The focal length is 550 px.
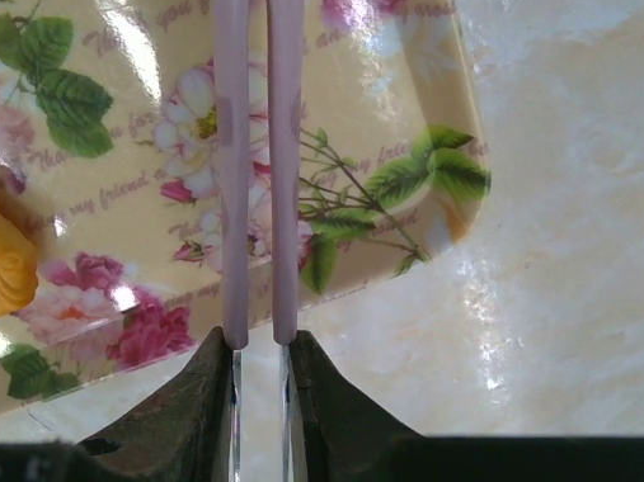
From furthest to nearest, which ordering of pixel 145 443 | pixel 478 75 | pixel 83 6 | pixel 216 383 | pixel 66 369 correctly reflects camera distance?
pixel 66 369
pixel 478 75
pixel 83 6
pixel 216 383
pixel 145 443

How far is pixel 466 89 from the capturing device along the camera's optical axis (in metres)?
0.127

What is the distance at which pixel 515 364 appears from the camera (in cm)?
20.8

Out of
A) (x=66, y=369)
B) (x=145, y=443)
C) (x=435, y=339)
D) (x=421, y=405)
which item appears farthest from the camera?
(x=421, y=405)

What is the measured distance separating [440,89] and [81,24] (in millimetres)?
84

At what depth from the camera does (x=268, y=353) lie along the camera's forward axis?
19.3 centimetres

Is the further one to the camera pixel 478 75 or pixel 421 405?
pixel 421 405

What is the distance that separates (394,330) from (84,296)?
103 mm

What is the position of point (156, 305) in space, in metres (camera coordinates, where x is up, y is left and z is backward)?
(-0.020, 0.053, -0.171)

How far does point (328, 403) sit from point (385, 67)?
0.275ft

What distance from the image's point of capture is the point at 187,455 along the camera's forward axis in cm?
6.4

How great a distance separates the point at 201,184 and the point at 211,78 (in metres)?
0.029

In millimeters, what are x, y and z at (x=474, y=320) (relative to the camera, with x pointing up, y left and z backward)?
(-28, -52, -193)

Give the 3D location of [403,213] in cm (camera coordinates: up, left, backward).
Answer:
(0.8, -2.3, -16.0)

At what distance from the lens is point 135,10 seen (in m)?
0.121

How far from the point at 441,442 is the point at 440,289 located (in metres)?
0.152

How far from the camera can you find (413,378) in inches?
8.16

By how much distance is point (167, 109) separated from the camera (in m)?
0.135

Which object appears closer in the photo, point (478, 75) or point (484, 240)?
point (478, 75)

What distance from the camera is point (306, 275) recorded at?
0.161m

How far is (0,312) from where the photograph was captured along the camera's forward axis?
14.2cm

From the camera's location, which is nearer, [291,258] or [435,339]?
[291,258]

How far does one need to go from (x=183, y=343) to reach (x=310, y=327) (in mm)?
45
